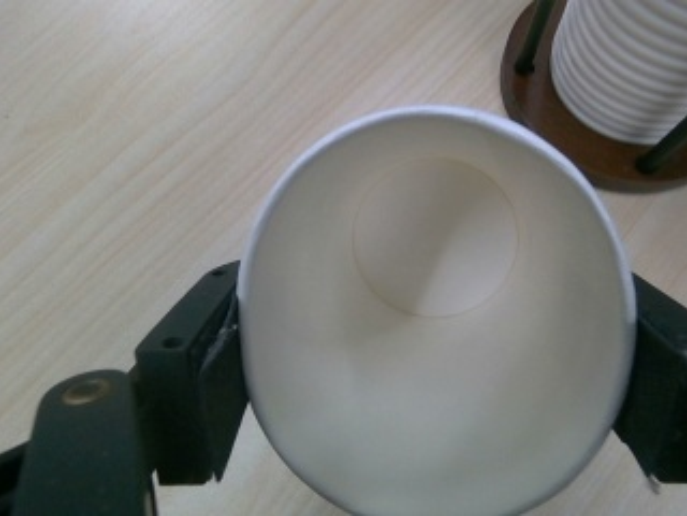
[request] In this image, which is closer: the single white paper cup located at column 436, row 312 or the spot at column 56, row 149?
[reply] Of the single white paper cup located at column 436, row 312 and the spot at column 56, row 149, the one in front from the camera's view is the single white paper cup located at column 436, row 312.
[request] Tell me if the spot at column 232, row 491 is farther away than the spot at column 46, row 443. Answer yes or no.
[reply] Yes.
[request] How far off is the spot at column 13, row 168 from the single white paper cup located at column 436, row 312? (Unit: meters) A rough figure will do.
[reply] The distance separating the single white paper cup located at column 436, row 312 and the spot at column 13, row 168 is roughly 0.20 m.
